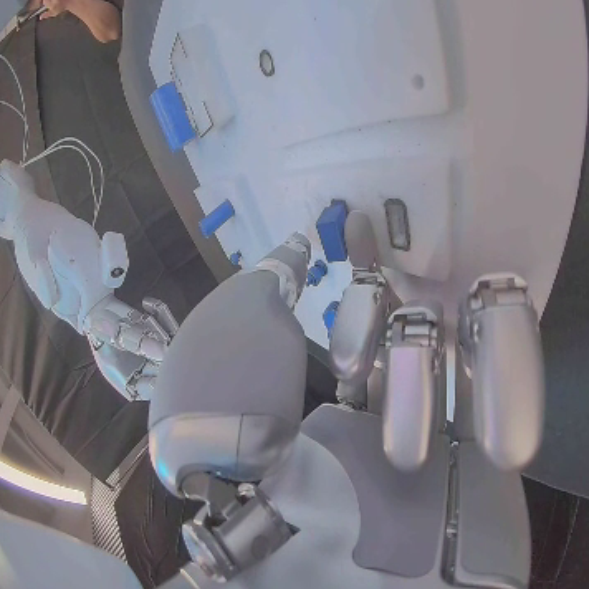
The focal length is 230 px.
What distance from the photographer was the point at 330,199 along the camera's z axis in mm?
128

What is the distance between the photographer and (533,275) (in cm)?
6.1

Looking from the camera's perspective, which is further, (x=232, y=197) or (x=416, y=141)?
(x=232, y=197)

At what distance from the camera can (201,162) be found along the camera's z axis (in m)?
0.261

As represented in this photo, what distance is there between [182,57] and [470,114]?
0.627 feet

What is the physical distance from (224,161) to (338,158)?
0.149 meters

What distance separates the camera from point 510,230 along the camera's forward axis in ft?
0.206

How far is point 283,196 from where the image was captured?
0.551ft

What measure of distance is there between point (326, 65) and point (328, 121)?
0.022 meters

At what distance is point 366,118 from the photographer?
0.264 ft

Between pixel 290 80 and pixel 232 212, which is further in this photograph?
pixel 232 212

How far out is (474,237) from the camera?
0.078 m

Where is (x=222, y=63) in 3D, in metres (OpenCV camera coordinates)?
(-0.058, -0.132, 0.128)

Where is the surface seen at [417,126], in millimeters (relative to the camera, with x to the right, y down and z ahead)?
(48, -55, 72)

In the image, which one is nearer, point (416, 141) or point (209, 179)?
point (416, 141)

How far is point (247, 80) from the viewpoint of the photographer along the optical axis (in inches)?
4.71

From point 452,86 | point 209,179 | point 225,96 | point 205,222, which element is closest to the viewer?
point 452,86

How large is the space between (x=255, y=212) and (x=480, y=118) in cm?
19.7

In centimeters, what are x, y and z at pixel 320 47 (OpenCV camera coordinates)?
(0.8, -8.5, 7.4)

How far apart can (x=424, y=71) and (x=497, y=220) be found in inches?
2.22

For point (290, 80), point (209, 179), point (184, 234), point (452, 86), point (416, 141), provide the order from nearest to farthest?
1. point (452, 86)
2. point (416, 141)
3. point (290, 80)
4. point (209, 179)
5. point (184, 234)

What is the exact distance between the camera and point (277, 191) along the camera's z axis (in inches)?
6.79

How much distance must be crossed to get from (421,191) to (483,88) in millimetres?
43
